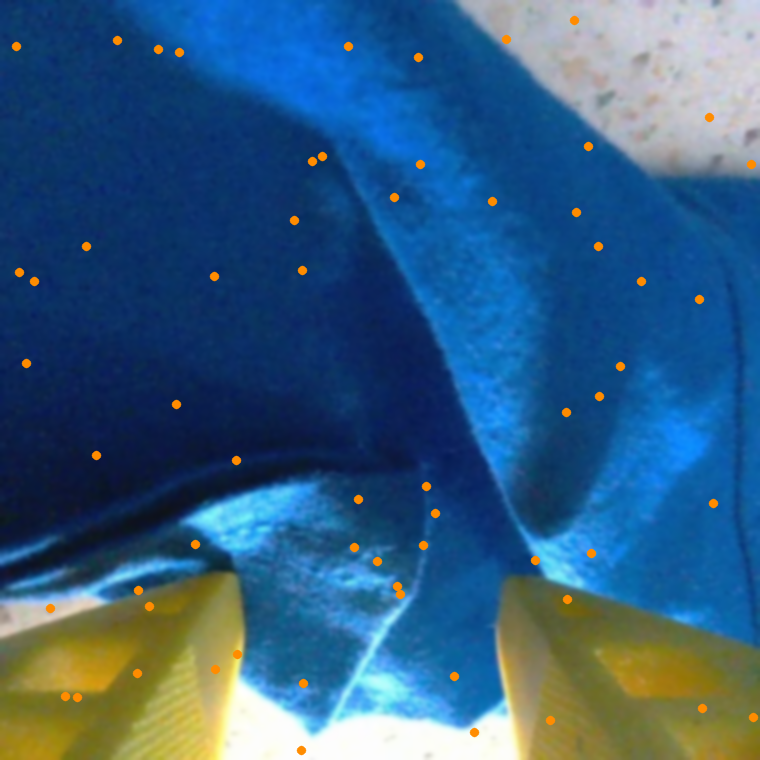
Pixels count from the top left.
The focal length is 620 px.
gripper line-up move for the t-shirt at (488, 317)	Right: 1.6 cm; up: 4.1 cm
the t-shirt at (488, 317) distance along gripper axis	1.3 cm
